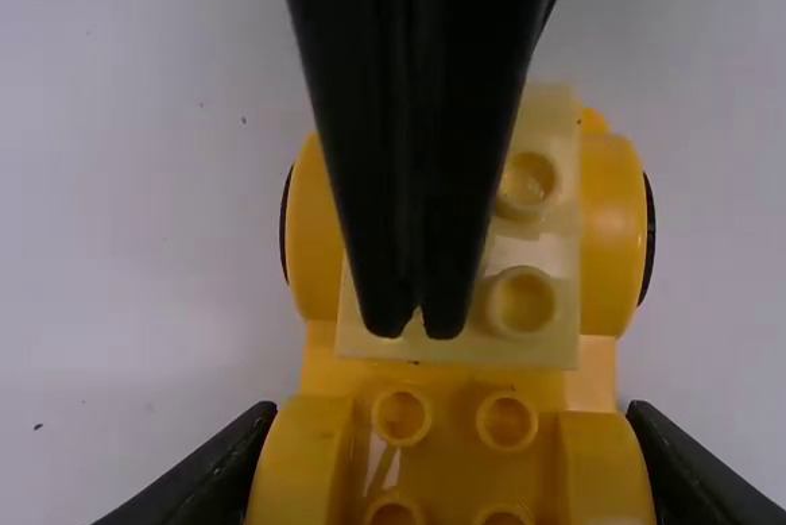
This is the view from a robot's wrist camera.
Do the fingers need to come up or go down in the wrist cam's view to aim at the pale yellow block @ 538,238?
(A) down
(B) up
B
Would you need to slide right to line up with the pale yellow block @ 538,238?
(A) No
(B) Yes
B
